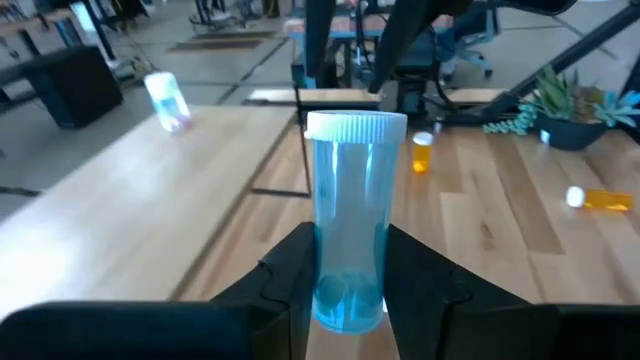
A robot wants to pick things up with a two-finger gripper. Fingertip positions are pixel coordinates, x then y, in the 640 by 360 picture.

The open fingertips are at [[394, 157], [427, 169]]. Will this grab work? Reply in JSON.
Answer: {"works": false, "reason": "misses"}

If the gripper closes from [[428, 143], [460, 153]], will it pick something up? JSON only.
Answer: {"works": false, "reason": "misses"}

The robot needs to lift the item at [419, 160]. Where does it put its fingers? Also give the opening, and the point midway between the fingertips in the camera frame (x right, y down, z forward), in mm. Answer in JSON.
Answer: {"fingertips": [[406, 152], [436, 155]], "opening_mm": 46, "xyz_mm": [157, -45, 511]}

